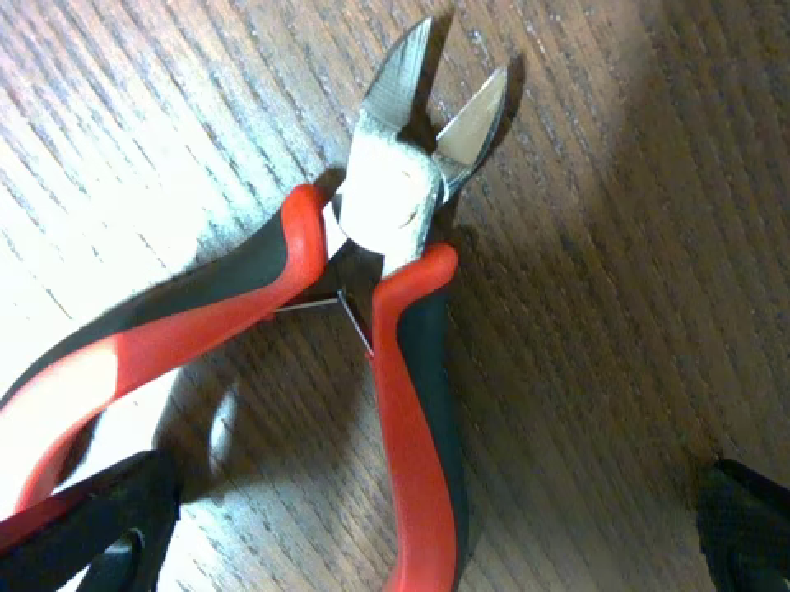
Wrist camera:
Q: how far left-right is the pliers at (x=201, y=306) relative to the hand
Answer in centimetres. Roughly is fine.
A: About 3 cm to the left, I think.
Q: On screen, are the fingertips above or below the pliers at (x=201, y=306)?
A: The fingertips appear below the pliers at (x=201, y=306) in the frame.
